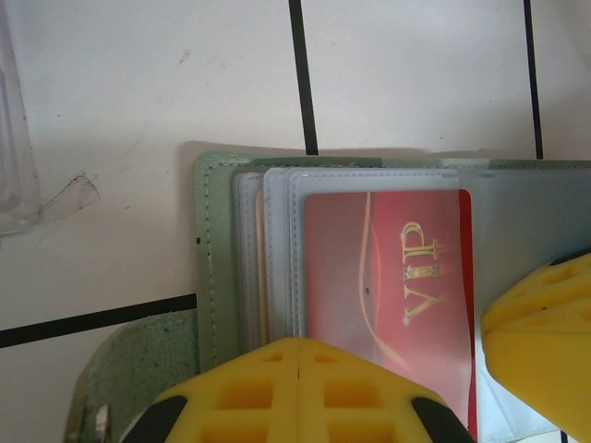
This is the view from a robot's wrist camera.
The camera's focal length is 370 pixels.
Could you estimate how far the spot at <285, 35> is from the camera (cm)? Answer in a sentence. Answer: The spot at <285, 35> sits about 10.5 cm away.
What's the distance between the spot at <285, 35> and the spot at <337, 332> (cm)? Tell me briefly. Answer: About 8.5 cm, straight-line.
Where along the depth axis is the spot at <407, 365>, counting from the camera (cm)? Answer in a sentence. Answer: It's about 10.3 cm away.
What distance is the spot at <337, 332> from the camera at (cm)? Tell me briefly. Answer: 9.5 cm, roughly.
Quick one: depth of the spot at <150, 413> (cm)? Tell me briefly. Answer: Somewhere near 6.0 cm.
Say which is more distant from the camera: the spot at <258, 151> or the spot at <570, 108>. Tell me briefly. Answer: The spot at <570, 108>, I'd say.
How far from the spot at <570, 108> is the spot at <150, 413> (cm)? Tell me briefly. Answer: Somewhere around 18.4 cm.
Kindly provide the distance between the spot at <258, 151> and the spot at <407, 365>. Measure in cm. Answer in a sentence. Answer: The distance is about 7.4 cm.
